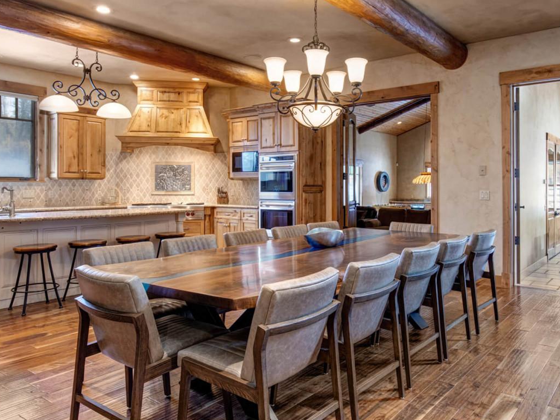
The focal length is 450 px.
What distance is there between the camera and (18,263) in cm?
480

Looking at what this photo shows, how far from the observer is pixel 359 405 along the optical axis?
2537 millimetres

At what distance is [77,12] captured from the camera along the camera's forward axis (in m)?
4.57

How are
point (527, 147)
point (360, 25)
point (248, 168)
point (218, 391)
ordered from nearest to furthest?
point (218, 391) → point (360, 25) → point (527, 147) → point (248, 168)

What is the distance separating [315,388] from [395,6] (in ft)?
10.5

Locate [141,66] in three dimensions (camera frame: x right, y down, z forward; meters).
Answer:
(-2.06, -2.17, 6.81)

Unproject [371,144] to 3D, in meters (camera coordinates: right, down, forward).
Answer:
(2.64, -1.88, 12.51)

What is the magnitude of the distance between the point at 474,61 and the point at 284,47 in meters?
2.39

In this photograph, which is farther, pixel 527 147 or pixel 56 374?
pixel 527 147

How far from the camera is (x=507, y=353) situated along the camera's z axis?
3.17 meters

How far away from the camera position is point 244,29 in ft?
16.3

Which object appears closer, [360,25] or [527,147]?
[360,25]

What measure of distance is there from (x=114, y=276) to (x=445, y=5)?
3838 mm

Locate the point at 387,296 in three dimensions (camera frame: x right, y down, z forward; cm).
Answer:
(57, 46, 238)

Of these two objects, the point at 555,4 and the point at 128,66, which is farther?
the point at 128,66

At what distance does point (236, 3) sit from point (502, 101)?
3.22 m

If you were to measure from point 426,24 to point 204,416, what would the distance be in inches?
157

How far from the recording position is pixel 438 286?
3.04 m

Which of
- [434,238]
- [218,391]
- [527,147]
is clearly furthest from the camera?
[527,147]

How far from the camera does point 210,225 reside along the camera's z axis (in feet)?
26.2

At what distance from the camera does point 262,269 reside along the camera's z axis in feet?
8.47

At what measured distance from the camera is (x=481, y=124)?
519 cm

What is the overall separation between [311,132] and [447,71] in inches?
81.6
